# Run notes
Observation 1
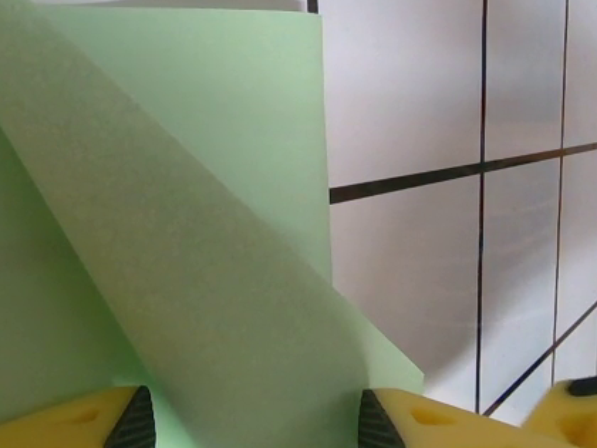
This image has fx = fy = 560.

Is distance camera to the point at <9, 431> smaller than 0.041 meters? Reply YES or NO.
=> NO.
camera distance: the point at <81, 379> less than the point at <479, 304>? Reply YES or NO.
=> YES.
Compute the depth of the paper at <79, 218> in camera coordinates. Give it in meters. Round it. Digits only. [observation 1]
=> 0.08
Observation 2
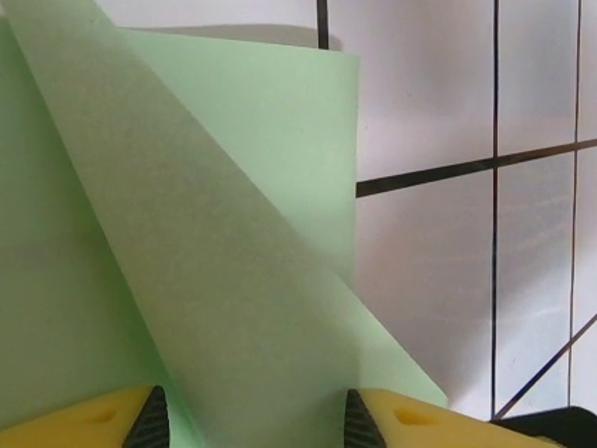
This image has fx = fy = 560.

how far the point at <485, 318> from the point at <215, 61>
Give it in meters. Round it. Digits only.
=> 0.15
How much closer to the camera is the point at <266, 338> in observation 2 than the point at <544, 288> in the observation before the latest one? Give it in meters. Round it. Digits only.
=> 0.19
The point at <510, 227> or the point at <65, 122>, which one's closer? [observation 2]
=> point at <65, 122>
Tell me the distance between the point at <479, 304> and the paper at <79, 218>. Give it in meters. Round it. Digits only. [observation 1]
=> 0.18
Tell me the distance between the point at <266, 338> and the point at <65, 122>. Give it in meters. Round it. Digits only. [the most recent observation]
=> 0.05
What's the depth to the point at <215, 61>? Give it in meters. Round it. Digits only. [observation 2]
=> 0.10
